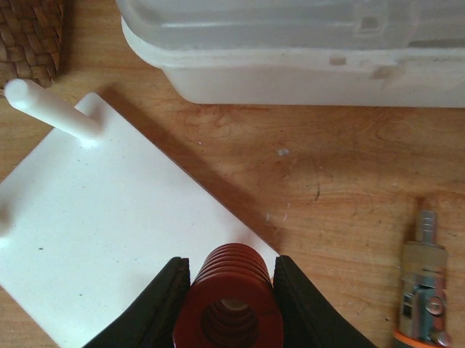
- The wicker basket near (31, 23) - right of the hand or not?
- No
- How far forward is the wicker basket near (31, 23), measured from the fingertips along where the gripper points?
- Around 105 millimetres
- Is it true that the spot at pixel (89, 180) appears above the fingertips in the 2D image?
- Yes
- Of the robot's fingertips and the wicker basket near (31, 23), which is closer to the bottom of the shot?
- The robot's fingertips
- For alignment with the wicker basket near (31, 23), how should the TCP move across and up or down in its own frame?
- 114 millimetres to the left; 77 millimetres up
